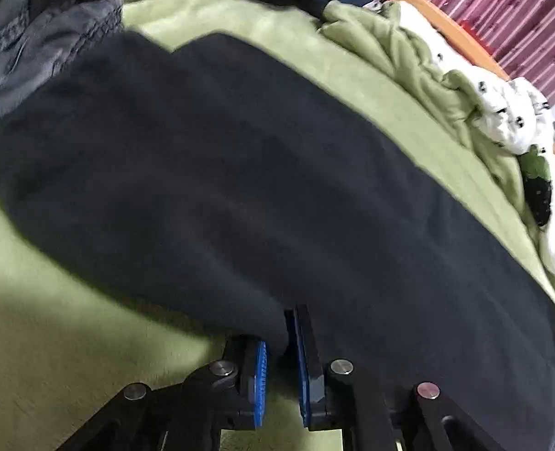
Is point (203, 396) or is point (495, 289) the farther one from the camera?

point (495, 289)

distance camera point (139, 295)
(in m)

0.103 metres

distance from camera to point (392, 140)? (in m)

0.291 metres

